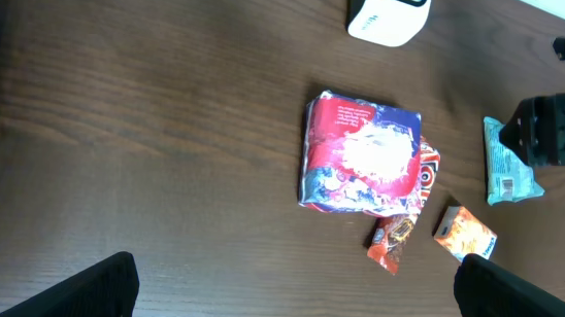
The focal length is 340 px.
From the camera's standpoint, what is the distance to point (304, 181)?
0.352 m

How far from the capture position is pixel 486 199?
1.557ft

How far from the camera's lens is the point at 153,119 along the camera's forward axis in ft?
1.108

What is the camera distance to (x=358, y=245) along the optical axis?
39.5 centimetres

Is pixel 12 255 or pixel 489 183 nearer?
pixel 12 255

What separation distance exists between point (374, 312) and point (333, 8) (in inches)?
14.99

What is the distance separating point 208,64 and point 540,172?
0.538 metres

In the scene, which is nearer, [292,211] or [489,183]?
[292,211]

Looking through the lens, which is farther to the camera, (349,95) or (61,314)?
(349,95)

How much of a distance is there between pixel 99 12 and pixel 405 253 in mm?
436

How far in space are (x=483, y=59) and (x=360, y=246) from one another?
36.4 cm

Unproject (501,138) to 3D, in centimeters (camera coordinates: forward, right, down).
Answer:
(37.6, 25.4, -2.3)

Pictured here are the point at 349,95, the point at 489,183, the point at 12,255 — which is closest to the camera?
the point at 12,255

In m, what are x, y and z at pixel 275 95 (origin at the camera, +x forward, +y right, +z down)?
(0.386, -0.007, -0.073)

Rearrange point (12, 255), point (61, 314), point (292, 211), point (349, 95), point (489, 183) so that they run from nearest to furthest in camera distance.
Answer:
point (61, 314)
point (12, 255)
point (292, 211)
point (349, 95)
point (489, 183)

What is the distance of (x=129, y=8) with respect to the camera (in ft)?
1.130

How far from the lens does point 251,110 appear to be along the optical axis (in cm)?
37.3

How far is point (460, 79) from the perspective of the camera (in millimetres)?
489

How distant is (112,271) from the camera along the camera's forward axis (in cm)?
9.1

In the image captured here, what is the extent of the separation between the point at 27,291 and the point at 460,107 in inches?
21.56

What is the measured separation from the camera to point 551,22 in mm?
586

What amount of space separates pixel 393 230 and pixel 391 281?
70 mm

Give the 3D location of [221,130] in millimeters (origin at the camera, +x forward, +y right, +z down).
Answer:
(359, -65, -30)
